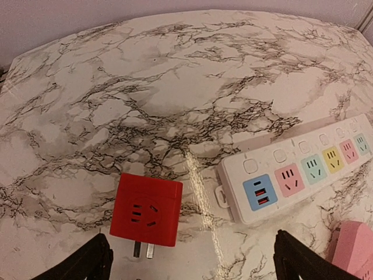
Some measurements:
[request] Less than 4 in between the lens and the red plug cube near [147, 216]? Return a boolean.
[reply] false
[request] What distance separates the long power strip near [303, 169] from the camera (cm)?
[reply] Depth: 21.4 cm.
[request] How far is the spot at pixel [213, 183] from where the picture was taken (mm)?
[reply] 233 mm from the camera.
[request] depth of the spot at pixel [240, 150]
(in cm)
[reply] Close to 25.2 cm.
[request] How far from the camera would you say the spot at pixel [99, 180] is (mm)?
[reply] Around 227 mm.
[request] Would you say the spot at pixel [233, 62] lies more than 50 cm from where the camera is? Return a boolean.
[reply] false
